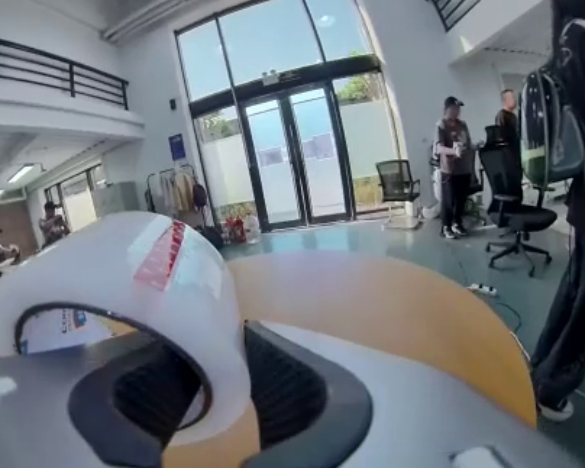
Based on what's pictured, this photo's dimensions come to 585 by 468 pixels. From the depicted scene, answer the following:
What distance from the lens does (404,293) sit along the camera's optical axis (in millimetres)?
491

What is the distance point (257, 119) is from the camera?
3260mm

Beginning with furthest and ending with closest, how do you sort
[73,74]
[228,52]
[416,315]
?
[228,52] > [73,74] > [416,315]

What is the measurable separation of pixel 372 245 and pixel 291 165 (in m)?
1.765

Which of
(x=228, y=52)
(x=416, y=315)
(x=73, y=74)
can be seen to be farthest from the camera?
(x=228, y=52)

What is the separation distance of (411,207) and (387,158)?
83.6cm

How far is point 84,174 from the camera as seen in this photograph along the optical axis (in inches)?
136.41

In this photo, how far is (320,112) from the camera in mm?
3207

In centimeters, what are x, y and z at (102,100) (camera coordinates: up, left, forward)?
(219.2, 296.1, 224.9)

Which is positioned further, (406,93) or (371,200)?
(371,200)

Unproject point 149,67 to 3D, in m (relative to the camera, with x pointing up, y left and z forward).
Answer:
(2.997, 2.349, 2.651)

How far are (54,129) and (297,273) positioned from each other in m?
3.163

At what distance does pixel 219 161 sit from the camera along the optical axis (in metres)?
3.460

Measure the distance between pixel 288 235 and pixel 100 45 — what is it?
15.709 ft

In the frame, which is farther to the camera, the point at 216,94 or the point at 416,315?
the point at 216,94

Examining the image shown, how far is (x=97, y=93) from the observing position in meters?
2.145

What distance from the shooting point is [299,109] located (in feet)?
10.498

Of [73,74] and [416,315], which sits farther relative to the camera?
[73,74]

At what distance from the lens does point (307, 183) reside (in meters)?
3.563

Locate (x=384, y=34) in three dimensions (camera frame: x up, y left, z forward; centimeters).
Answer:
(283.0, -157.6, 253.2)

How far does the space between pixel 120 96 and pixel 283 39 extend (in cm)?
304.4

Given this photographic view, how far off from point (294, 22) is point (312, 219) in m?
3.301

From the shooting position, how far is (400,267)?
59.5cm
